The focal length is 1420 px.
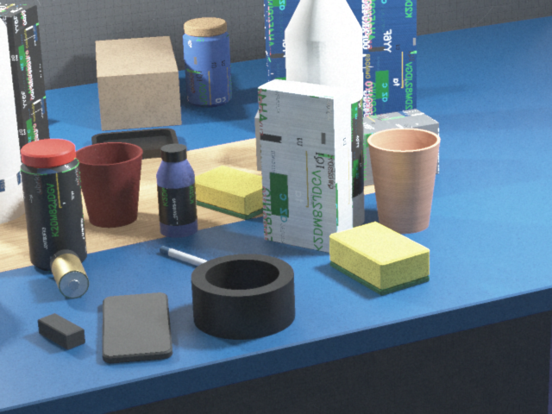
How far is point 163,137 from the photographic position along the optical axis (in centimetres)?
201.3

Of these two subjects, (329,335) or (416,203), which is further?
(416,203)

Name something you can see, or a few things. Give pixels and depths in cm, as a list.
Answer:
- cup (404, 177): 162.6 cm
- phone (136, 328): 143.6 cm

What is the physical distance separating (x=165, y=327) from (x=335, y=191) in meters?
0.270

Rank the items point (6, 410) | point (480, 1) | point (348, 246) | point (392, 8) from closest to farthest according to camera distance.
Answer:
point (6, 410) → point (348, 246) → point (392, 8) → point (480, 1)

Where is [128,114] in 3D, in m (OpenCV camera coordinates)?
(-0.212, -0.134, 2.056)

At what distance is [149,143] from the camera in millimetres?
1990

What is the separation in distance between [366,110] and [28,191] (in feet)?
1.979

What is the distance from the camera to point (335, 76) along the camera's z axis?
1601 millimetres

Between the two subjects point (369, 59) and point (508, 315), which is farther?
point (369, 59)

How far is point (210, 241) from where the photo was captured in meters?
1.660

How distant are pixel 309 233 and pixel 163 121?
51.2 centimetres

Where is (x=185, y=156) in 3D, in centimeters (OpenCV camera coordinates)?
(-10.6, -5.9, 165.4)

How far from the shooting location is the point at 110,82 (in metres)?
2.036

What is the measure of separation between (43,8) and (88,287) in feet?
2.690

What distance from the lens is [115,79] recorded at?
203.5 cm

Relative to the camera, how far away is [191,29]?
6.918ft

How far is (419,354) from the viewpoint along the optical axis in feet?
8.972
